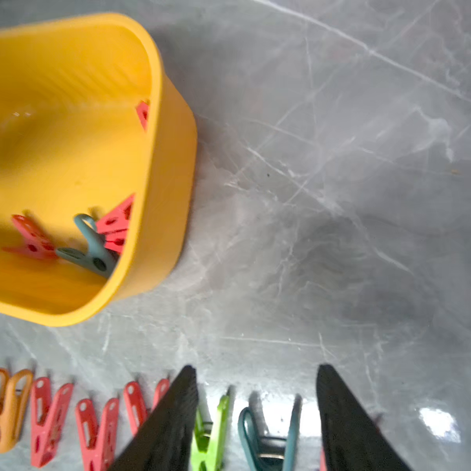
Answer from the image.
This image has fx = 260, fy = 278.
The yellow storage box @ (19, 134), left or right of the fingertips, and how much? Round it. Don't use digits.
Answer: twenty-two centimetres left
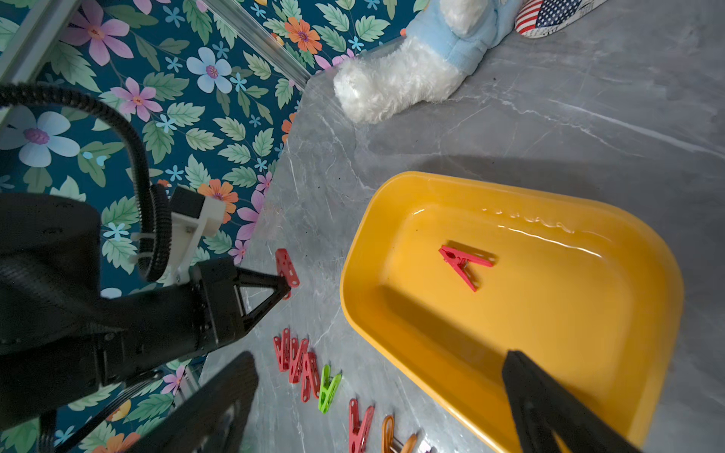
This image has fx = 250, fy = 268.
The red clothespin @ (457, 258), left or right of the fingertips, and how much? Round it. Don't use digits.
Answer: nine centimetres right
